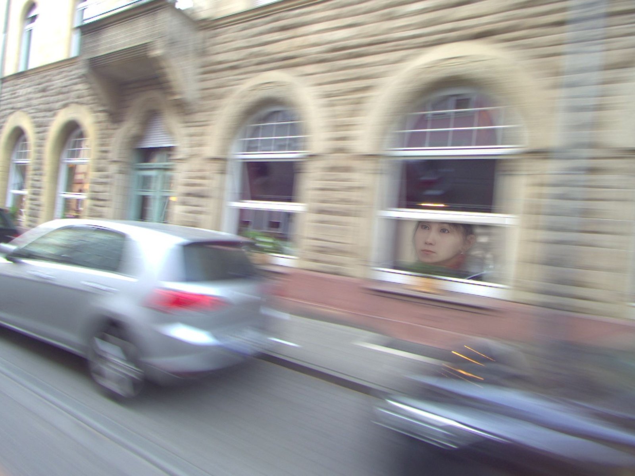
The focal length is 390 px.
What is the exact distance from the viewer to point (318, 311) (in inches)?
251

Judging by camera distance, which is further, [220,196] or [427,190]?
[427,190]

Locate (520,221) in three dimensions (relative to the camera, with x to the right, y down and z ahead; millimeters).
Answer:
(2612, -202, 5096)

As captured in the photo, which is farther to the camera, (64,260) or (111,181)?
(111,181)

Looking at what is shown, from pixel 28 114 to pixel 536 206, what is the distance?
545 inches

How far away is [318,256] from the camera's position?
653cm

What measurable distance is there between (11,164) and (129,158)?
6517 millimetres

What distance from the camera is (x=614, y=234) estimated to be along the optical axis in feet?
15.0

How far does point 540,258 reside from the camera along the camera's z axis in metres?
4.91

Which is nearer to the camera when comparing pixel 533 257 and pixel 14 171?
pixel 533 257

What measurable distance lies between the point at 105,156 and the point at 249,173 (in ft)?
13.3

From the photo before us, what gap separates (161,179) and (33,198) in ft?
16.8

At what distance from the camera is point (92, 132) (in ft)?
32.8

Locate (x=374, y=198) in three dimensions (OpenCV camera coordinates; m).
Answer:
(0.89, -0.59, 6.14)

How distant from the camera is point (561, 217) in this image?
4.71 metres

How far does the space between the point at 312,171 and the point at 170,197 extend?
13.4 feet

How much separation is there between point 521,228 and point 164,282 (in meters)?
4.37

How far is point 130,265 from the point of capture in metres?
3.45

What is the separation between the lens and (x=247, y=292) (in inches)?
144

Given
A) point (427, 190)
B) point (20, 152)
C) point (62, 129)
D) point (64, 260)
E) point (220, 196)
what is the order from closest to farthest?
point (64, 260), point (220, 196), point (62, 129), point (20, 152), point (427, 190)

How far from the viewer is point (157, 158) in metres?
11.3

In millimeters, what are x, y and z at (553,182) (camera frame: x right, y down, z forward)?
(2921, -659, 4905)

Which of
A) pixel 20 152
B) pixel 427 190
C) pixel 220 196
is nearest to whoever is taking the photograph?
pixel 220 196
